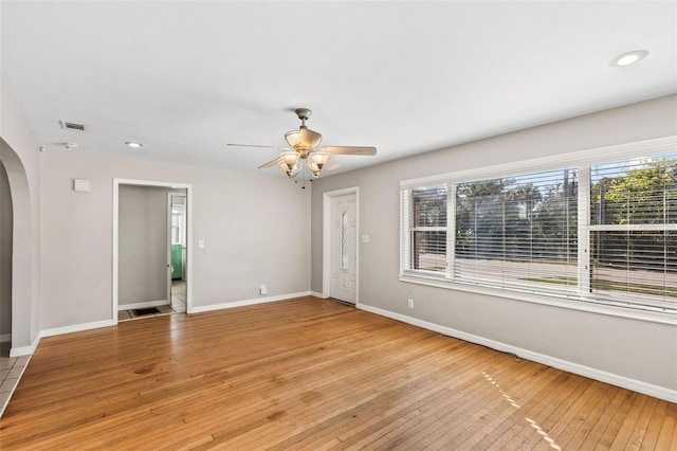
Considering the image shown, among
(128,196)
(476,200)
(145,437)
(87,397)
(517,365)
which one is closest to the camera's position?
(145,437)

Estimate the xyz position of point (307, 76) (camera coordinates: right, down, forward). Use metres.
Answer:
(-0.22, -1.05, 2.26)

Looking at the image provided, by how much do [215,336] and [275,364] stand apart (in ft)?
4.30

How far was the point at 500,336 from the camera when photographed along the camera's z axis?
366 centimetres

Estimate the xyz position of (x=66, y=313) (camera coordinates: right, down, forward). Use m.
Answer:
(-3.71, 1.20, 4.34)

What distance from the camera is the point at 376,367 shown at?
3.24 meters

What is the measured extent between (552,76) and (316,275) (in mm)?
5201

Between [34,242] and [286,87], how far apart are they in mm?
3612

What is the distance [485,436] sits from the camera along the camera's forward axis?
2.17 metres

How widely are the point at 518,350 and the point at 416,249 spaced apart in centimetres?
182

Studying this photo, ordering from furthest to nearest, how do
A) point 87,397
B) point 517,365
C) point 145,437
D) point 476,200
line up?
point 476,200, point 517,365, point 87,397, point 145,437

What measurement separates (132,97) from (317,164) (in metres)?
1.63

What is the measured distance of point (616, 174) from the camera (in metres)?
2.91

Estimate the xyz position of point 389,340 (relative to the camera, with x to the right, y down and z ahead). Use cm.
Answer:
(65, 145, 404)

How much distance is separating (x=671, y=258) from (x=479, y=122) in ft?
6.44

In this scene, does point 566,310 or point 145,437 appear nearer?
point 145,437

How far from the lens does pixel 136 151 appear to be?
14.4ft

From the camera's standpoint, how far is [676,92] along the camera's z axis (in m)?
2.55

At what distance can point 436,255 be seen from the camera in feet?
14.7

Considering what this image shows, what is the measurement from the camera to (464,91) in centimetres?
253

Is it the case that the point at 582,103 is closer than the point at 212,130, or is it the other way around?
the point at 582,103

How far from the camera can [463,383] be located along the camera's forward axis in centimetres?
291

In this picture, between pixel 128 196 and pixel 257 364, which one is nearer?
pixel 257 364
